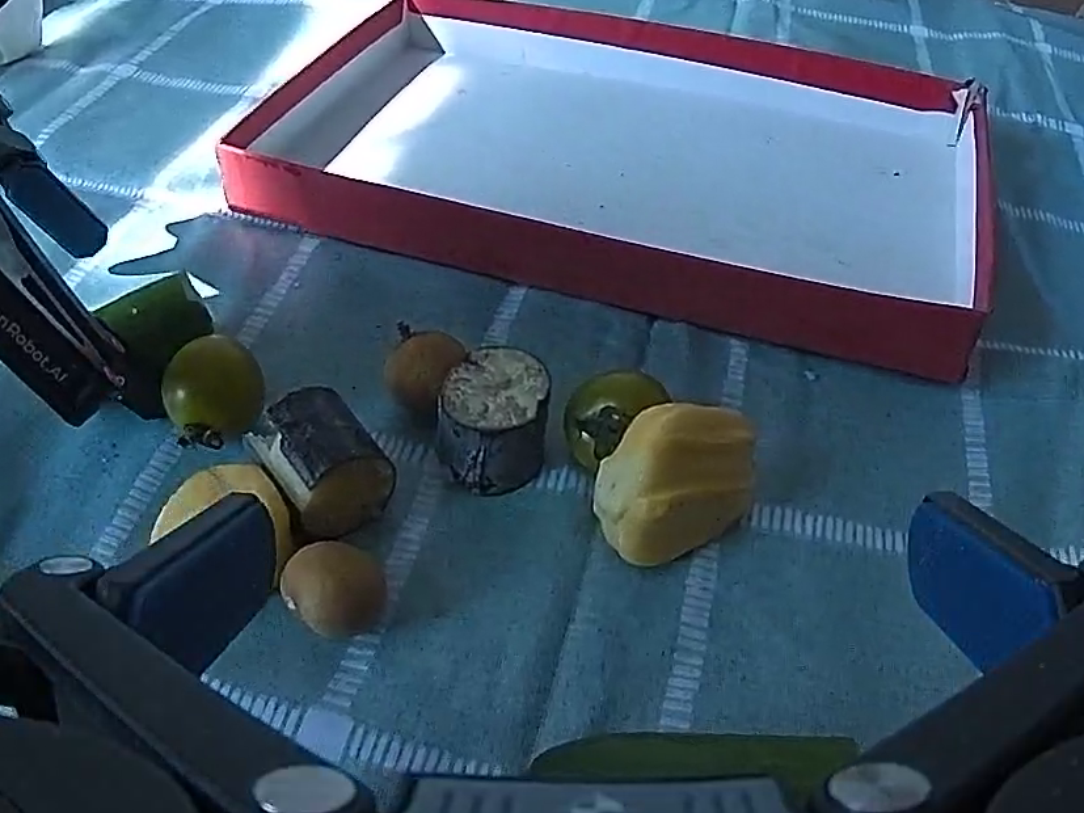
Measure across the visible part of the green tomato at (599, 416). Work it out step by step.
Real size: about 3.3 cm
Endpoints: (568, 446), (645, 374)
Size in the image = sqrt((645 - 568)^2 + (446 - 374)^2) = 105 px
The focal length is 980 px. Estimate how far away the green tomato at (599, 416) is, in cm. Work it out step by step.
Distance from the camera = focal length * real size / size in the image = 980 * 3.3 / 105 = 30.8 cm
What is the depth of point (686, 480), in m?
0.275
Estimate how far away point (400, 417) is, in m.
0.324
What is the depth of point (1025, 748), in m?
0.060
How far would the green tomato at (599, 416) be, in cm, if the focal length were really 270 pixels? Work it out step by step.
Distance from the camera = focal length * real size / size in the image = 270 * 3.3 / 105 = 8.5 cm
